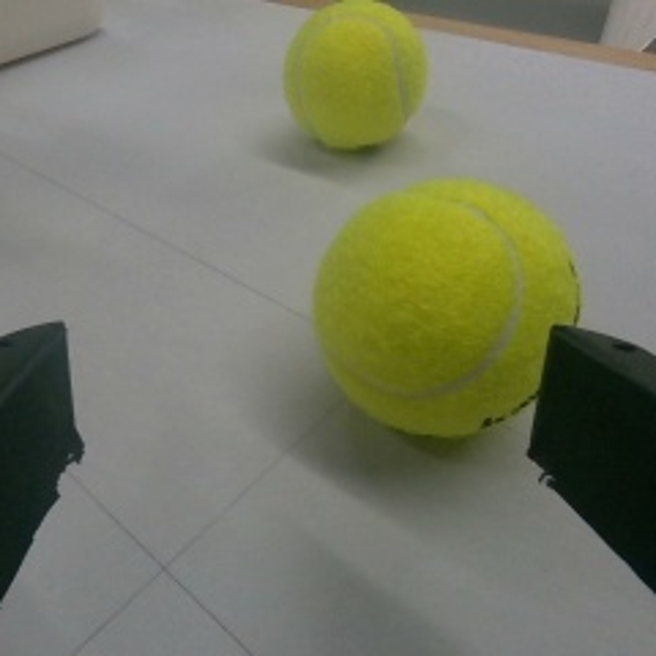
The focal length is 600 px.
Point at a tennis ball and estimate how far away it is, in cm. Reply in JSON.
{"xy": [446, 280], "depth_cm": 12.9}
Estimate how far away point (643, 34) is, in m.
1.518
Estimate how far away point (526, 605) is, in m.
0.133
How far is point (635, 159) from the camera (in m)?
0.276
